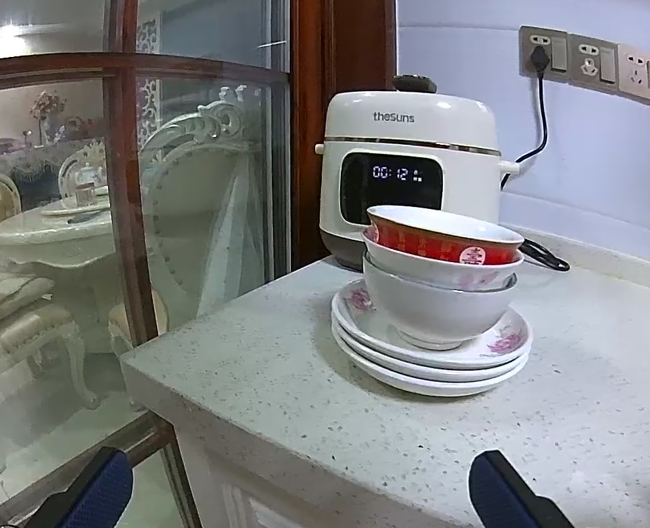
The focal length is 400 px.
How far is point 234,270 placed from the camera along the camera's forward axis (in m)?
0.553

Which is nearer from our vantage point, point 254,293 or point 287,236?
point 254,293

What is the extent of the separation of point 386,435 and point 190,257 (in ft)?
1.179

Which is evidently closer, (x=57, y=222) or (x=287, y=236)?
(x=57, y=222)

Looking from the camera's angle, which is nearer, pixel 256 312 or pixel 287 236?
pixel 256 312

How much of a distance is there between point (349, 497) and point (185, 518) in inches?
18.77

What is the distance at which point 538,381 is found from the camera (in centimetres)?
22.8

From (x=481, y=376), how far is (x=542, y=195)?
434mm

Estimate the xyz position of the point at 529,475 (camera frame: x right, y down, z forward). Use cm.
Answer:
(9.9, 9.5, 15.4)

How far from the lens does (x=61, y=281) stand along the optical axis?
1.083 feet

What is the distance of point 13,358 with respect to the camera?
28.9 centimetres

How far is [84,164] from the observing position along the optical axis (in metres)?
0.332

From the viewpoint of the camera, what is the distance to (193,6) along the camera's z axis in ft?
1.332

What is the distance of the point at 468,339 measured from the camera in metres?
0.213

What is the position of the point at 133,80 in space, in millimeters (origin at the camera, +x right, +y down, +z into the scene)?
(-189, -196, 352)

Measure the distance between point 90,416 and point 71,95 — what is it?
13.16 inches

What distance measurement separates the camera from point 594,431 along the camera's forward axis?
179 mm

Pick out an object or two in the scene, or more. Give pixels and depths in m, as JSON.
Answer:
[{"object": "red bowl", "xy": [443, 242], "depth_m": 0.192}, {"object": "plain white bowl", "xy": [429, 309], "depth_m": 0.202}, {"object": "speckled pale worktop", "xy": [601, 407], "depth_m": 0.200}, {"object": "wall sockets", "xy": [588, 59], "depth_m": 0.434}, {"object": "cream rice cooker", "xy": [412, 159], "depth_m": 0.355}]
